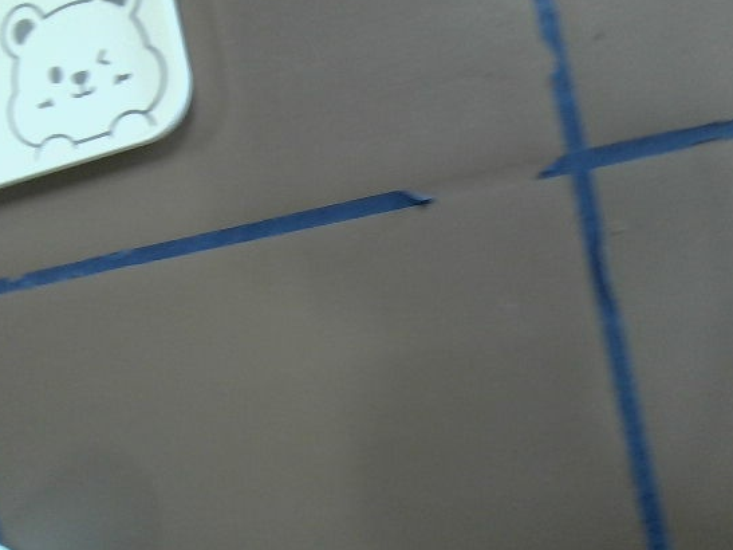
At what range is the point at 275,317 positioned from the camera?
13.60 inches

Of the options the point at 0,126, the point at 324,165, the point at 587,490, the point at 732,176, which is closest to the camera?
the point at 732,176

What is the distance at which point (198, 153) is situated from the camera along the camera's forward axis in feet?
1.163

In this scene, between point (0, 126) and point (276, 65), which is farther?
point (0, 126)

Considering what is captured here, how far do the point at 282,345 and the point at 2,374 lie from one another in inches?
7.96

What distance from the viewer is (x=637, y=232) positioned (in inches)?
11.61

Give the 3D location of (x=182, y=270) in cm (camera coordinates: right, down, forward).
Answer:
(-10.8, -0.3, 36.0)

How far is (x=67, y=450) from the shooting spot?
1.272ft

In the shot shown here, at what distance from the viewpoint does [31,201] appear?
0.388 metres

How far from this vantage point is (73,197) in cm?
38.0

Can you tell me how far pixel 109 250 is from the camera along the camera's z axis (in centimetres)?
37.4

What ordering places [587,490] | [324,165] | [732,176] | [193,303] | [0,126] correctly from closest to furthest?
1. [732,176]
2. [587,490]
3. [324,165]
4. [193,303]
5. [0,126]

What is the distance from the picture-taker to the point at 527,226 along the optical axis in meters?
0.308

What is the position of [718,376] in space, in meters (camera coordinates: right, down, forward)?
(0.161, 0.046, 0.288)

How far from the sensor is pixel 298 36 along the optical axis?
33.6cm

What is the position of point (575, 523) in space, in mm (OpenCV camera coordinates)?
(103, 122, 307)

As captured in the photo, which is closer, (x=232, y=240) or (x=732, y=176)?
(x=732, y=176)

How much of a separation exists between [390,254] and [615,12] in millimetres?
156

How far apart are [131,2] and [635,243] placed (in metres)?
0.310

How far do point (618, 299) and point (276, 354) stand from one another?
7.07 inches

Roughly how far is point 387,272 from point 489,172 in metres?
0.073

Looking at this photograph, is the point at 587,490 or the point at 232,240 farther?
the point at 232,240

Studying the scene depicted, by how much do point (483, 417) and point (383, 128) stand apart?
0.158 meters
